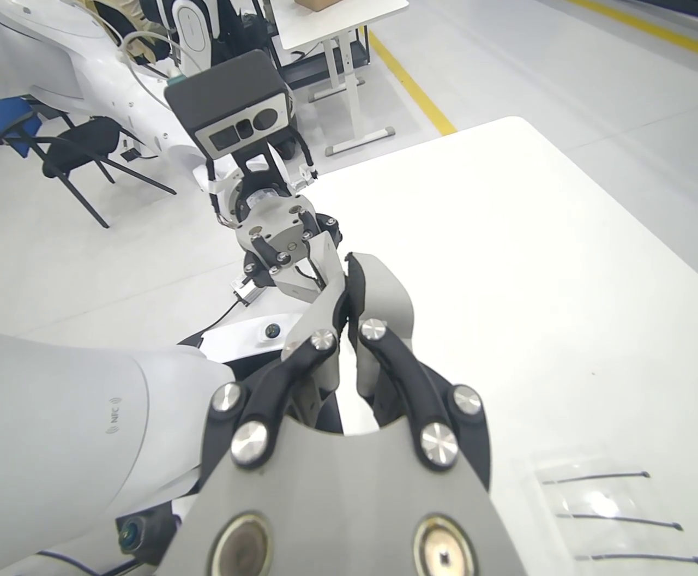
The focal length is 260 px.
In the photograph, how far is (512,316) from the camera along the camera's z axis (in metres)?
0.394

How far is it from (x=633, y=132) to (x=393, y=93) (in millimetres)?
1426

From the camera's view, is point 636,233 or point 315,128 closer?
point 636,233

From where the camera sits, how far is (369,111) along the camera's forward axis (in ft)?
5.909

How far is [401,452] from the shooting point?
0.056 m

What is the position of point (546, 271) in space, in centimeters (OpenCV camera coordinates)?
(32.8, -0.5, 41.9)

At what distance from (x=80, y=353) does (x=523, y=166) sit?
0.814 metres

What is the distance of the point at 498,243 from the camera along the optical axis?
17.98 inches

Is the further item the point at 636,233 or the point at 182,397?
the point at 636,233

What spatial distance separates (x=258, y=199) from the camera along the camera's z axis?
0.226 metres

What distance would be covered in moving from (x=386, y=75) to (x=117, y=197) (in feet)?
7.706

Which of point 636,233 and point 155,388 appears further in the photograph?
point 636,233

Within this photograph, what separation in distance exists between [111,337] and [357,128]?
1859 millimetres

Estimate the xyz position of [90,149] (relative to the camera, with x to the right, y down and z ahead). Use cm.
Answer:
(-161.1, -76.0, 147.7)

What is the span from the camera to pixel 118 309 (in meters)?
1.386

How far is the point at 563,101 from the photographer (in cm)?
148.3

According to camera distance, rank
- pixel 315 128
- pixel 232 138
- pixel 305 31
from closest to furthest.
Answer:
pixel 232 138 → pixel 305 31 → pixel 315 128

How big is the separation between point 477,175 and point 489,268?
0.230 meters

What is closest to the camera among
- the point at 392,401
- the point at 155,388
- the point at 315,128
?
the point at 392,401

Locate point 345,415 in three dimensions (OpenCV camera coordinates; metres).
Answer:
(-0.011, 0.211, 0.364)

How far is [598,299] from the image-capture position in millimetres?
386

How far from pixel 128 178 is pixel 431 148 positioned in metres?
2.549

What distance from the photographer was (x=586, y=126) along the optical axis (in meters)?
1.369
